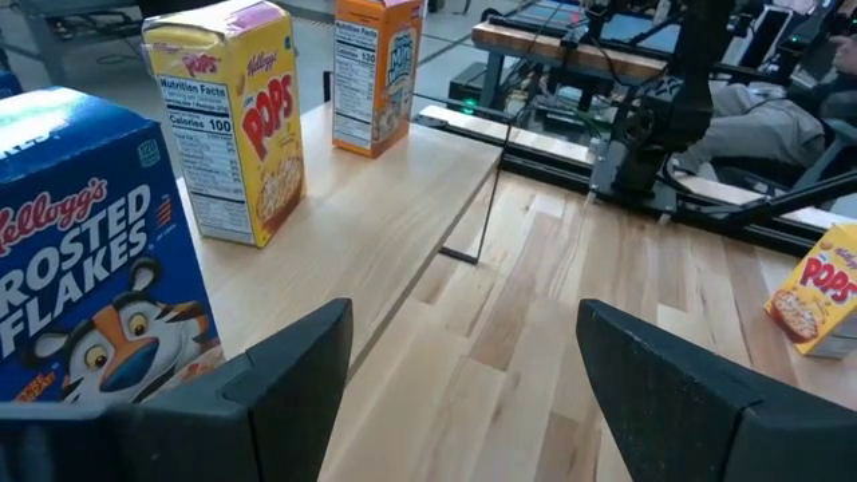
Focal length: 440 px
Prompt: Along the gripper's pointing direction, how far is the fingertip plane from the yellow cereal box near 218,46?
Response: 0.117 meters

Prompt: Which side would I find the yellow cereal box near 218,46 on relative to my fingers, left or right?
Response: Left

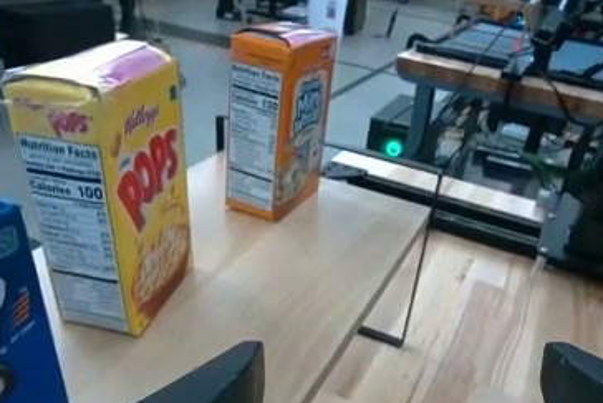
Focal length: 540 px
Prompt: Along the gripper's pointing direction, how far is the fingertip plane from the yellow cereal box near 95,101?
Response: 0.118 meters

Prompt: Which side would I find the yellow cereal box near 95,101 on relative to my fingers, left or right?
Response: Left

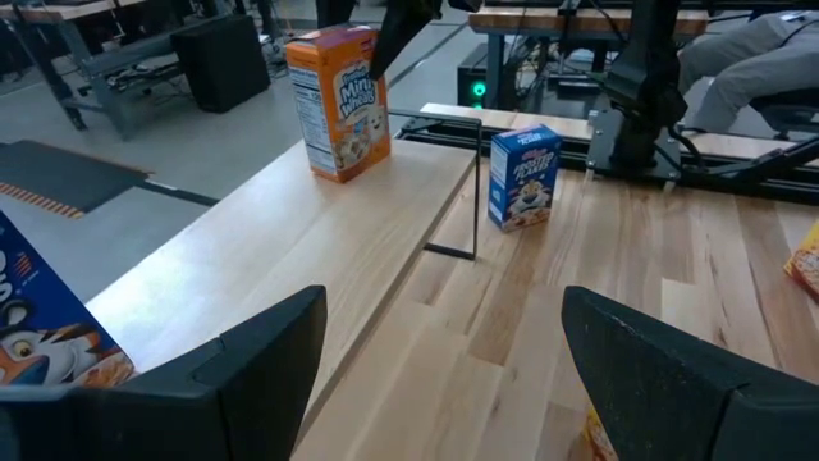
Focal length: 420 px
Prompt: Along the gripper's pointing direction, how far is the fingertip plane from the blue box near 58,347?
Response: 0.072 meters

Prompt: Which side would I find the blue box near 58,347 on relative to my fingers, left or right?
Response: Left

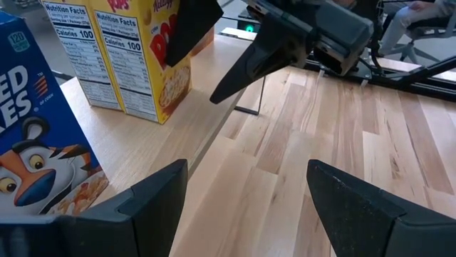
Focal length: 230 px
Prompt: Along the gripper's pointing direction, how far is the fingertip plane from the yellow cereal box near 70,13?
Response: 0.095 meters

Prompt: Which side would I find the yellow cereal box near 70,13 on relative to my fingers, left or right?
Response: Left

